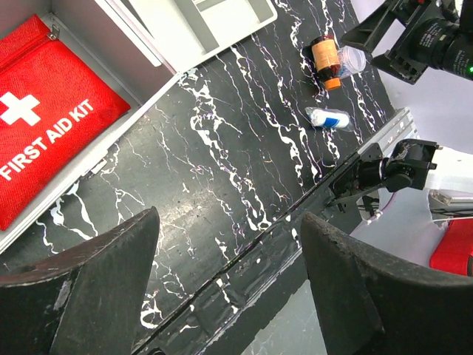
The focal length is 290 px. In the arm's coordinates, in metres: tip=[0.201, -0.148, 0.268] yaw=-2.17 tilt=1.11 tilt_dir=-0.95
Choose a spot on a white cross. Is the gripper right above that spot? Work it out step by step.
White cross: at (20, 109)
Going straight down, the gripper lands at: (116, 216)
Gap right in the image ≈ -0.104 m
Gap up in the image ≈ 0.105 m
Image right, in the arm's axes = (cos(yaw), sin(yaw)) = (cos(-2.17), sin(-2.17)) = (-0.564, -0.826)
Image up, in the arm's axes = (-sin(yaw), cos(yaw)) = (0.826, -0.564)
Move = gap right × image right + gap up × image up = -0.104 × (-0.564, -0.826) + 0.105 × (0.826, -0.564) = (0.145, 0.027) m
New position = tip + move = (0.201, -0.148) + (0.145, 0.027) = (0.346, -0.121) m
Length of the move = √(0.145² + 0.027²) = 0.147 m
Lined up (within 0.02 m)? 0.147 ≥ 0.02, so no
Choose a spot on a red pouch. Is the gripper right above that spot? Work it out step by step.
Red pouch: at (56, 105)
Going straight down, the gripper lands at: (116, 216)
Gap right in the image ≈ -0.074 m
Gap up in the image ≈ 0.115 m
Image right, in the arm's axes = (cos(yaw), sin(yaw)) = (cos(-2.17), sin(-2.17)) = (-0.564, -0.826)
Image up, in the arm's axes = (-sin(yaw), cos(yaw)) = (0.826, -0.564)
Move = gap right × image right + gap up × image up = -0.074 × (-0.564, -0.826) + 0.115 × (0.826, -0.564) = (0.137, -0.004) m
New position = tip + move = (0.201, -0.148) + (0.137, -0.004) = (0.338, -0.152) m
Length of the move = √(0.137² + (-0.004)²) = 0.137 m
Lined up (within 0.02 m)? 0.137 ≥ 0.02, so no
